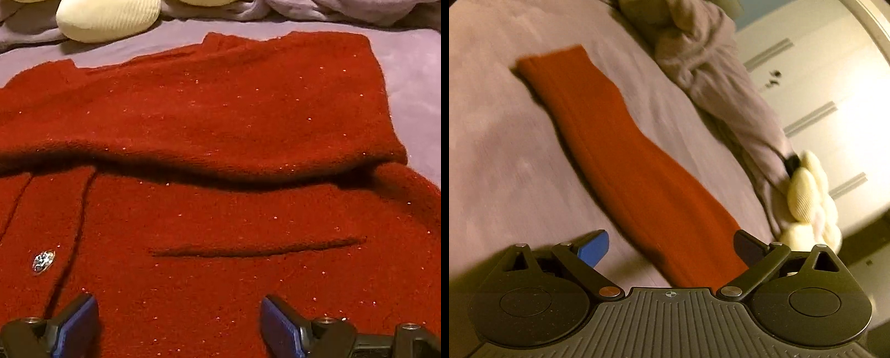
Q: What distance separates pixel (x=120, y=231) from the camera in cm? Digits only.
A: 19.6
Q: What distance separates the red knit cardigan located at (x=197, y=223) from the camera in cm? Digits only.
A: 19.7
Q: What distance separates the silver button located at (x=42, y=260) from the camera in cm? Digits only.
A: 17.8
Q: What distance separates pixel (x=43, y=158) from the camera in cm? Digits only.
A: 24.5
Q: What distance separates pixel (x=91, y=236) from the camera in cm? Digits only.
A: 19.4
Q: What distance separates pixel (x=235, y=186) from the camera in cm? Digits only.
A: 21.8
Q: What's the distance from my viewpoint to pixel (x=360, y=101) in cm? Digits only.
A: 26.9
